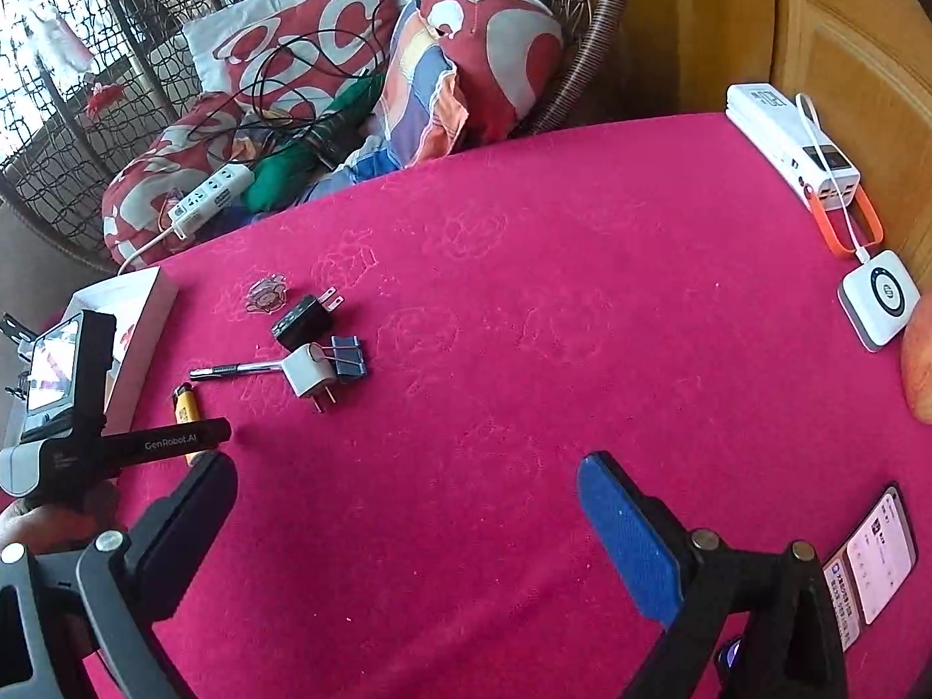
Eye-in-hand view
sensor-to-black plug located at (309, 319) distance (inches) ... 12
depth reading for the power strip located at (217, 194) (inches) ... 19
